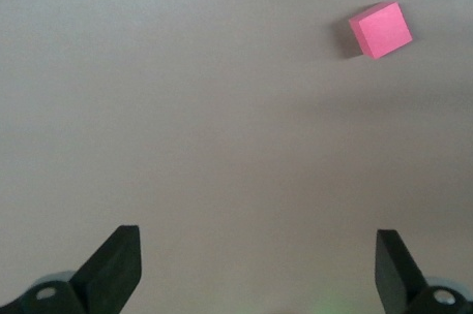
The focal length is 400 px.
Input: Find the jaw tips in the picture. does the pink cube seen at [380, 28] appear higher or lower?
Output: higher
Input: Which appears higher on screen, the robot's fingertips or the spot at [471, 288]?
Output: the robot's fingertips
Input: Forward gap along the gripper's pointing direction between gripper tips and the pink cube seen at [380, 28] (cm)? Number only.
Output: 40.0
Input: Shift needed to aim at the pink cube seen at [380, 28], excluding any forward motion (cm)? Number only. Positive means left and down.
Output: (-14.2, -12.7)
